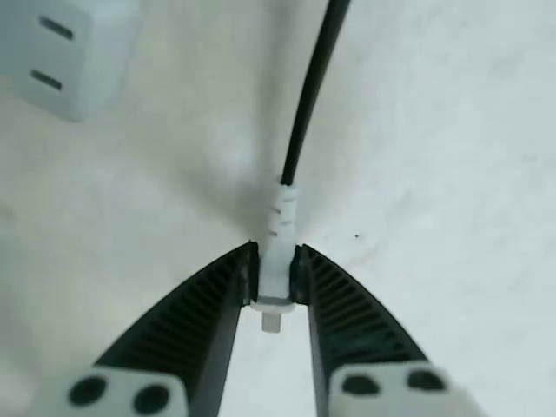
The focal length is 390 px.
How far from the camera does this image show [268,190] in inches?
4.88

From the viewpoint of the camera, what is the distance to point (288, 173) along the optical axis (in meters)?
0.116

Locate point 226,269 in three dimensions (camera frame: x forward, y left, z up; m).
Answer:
(0.115, 0.014, -0.020)

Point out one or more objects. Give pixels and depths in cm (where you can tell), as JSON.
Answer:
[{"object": "white plastic outlet socket block", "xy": [61, 52]}, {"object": "white tabletop", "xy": [451, 131], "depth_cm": 10.9}]

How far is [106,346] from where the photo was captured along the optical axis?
0.173 metres

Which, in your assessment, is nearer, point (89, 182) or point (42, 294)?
point (89, 182)

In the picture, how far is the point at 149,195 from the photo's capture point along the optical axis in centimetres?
12.9

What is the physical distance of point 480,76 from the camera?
0.330ft

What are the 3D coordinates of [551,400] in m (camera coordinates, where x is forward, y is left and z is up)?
(0.167, -0.119, -0.084)

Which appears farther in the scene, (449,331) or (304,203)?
(449,331)

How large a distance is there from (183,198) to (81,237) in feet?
0.142

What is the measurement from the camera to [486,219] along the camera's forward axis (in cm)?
12.2

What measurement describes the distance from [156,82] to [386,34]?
0.201 feet

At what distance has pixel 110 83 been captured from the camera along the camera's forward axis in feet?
0.350

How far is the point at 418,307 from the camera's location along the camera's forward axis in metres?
0.144

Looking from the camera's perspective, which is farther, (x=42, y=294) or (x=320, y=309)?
(x=42, y=294)

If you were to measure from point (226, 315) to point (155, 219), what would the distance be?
0.049 m

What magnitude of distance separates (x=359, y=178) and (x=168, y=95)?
0.198ft
